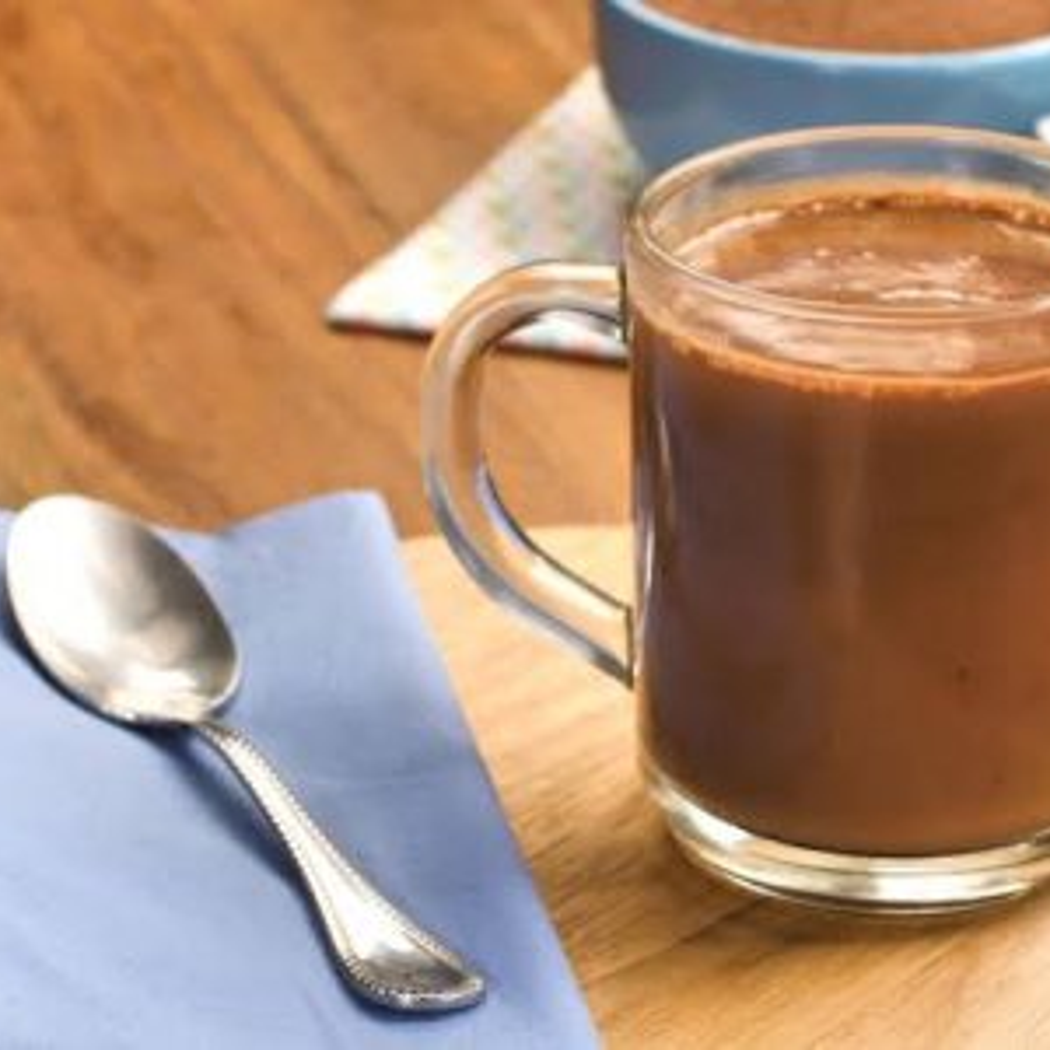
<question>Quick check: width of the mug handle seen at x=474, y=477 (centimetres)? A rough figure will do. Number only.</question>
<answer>4</answer>
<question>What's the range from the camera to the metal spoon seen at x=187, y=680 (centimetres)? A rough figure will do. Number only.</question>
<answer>65</answer>
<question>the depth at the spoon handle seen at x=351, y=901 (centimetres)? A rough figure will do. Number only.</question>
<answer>60</answer>
